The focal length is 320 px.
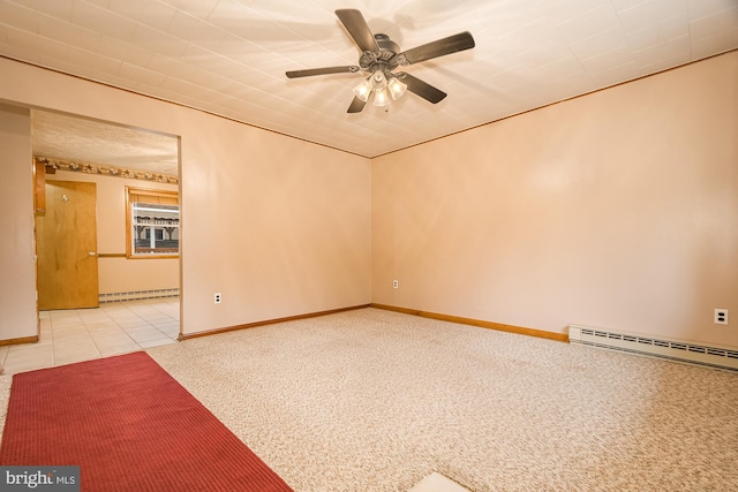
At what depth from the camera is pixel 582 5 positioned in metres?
2.19

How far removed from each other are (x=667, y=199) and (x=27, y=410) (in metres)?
5.34

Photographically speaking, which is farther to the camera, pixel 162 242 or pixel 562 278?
pixel 162 242

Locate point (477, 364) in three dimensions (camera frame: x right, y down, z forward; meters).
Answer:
(1.00, 1.09, 2.91)

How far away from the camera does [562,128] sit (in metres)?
3.62

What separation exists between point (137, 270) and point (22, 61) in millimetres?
4699

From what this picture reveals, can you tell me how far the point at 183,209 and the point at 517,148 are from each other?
4.10m

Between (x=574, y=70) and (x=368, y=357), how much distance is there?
11.0ft

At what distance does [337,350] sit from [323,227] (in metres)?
2.31

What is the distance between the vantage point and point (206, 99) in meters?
3.56

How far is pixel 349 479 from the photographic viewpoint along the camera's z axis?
144cm

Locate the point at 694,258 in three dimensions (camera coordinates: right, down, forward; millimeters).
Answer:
(2950, 115, 2875)

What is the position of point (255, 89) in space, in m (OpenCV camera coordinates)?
(-1.19, -1.64, 3.32)

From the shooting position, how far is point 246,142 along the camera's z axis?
4.24 metres

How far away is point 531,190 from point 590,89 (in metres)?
1.17

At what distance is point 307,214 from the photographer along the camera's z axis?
491 cm

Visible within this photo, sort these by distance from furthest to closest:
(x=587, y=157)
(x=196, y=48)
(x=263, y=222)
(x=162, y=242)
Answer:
1. (x=162, y=242)
2. (x=263, y=222)
3. (x=587, y=157)
4. (x=196, y=48)

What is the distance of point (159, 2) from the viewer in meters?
2.16

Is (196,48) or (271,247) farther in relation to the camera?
(271,247)

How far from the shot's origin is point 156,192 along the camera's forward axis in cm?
693

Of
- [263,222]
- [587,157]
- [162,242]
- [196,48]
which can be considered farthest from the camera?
[162,242]

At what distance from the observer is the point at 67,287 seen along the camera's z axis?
564 cm

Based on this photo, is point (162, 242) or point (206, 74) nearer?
point (206, 74)
